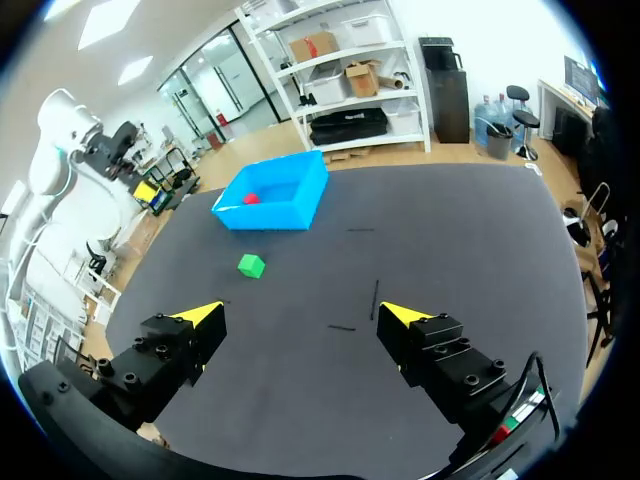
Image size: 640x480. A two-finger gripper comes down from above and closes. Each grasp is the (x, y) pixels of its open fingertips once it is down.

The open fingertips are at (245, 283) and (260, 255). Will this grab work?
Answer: Yes

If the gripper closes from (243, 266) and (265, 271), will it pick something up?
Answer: Yes

